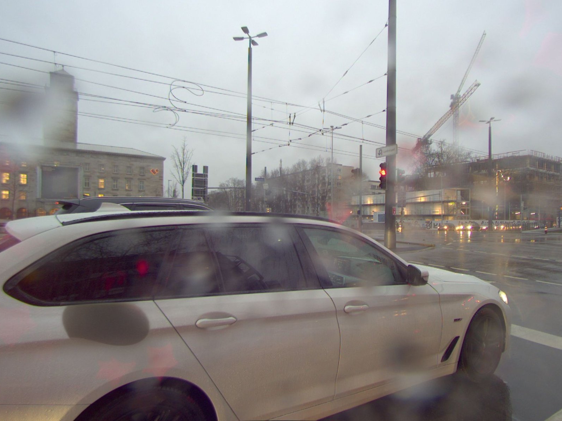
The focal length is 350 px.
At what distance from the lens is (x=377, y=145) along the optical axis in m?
14.9

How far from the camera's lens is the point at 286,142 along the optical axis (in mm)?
21145

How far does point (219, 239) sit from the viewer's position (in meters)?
2.20

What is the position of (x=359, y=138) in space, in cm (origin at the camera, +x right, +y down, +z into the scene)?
(338, -297, 1492)

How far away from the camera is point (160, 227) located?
2.03 metres

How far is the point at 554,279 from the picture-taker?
7.84 meters

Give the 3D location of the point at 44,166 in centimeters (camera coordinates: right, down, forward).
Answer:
(-3137, -555, 4630)

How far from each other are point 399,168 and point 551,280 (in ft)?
24.7

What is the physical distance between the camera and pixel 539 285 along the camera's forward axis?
717 centimetres

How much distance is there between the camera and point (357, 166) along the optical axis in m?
16.3

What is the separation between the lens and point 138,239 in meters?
1.95

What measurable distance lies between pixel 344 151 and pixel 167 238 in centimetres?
1386

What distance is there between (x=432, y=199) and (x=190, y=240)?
81295 mm

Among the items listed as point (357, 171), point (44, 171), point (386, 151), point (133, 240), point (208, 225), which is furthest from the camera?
point (44, 171)

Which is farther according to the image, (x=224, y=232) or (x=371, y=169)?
(x=371, y=169)

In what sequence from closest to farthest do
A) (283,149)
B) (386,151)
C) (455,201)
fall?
(386,151)
(283,149)
(455,201)

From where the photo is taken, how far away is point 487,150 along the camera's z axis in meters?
46.6

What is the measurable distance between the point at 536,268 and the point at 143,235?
35.5 feet

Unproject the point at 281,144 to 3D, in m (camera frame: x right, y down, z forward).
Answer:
(0.03, -4.24, 23.20)

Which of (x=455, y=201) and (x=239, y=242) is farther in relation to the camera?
(x=455, y=201)

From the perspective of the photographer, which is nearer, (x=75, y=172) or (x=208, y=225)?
(x=208, y=225)

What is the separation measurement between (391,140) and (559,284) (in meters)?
8.42

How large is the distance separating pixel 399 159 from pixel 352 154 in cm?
202
